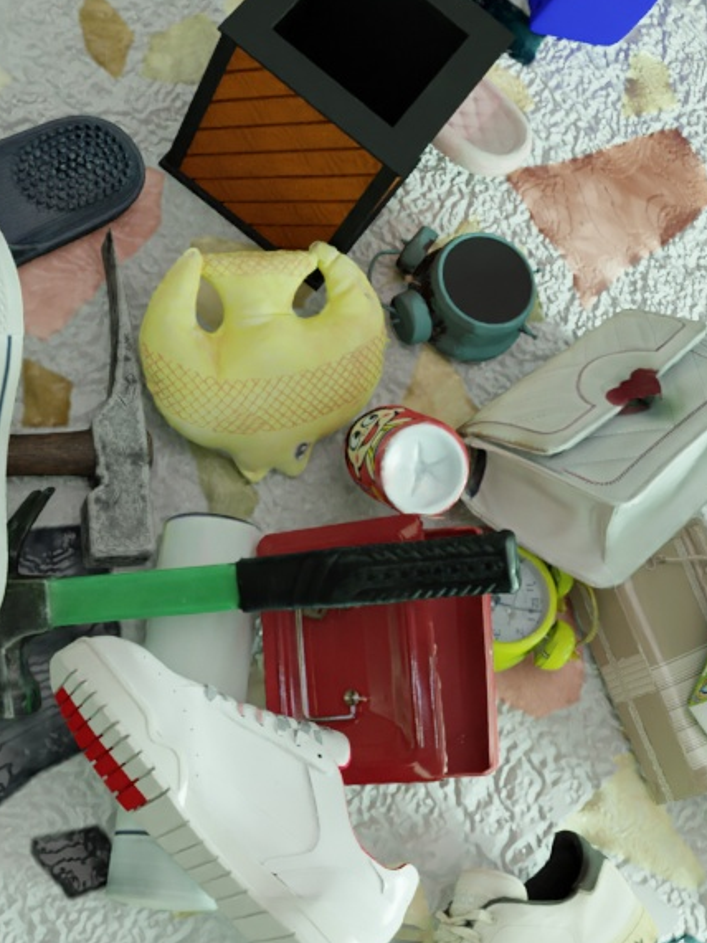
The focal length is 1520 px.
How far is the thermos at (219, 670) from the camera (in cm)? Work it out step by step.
Opposite edges: (217, 516), (159, 911)
True span across the line of sight ≈ 23.8 cm
Span in the image = √((217 - 159)² + (911 - 516)²) = 399 px
Depth = focal length × true span / span in the image = 1520 × 23.8 / 399 = 90.7 cm
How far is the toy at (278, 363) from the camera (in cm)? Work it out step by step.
Opposite edges: (138, 348), (386, 348)
True span across the line of sight ≈ 16.0 cm
Span in the image = 386 - 138 = 248 px
Depth = focal length × true span / span in the image = 1520 × 16.0 / 248 = 98.1 cm
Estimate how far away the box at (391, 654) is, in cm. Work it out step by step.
Opposite edges: (379, 516), (379, 785)
True span across the line of sight ≈ 16.4 cm
Span in the image = 785 - 516 = 269 px
Depth = focal length × true span / span in the image = 1520 × 16.4 / 269 = 92.7 cm
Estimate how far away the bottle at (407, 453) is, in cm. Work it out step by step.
Opposite edges: (344, 460), (470, 460)
True span across the line of sight ≈ 8.0 cm
Span in the image = 470 - 344 = 126 px
Depth = focal length × true span / span in the image = 1520 × 8.0 / 126 = 96.5 cm
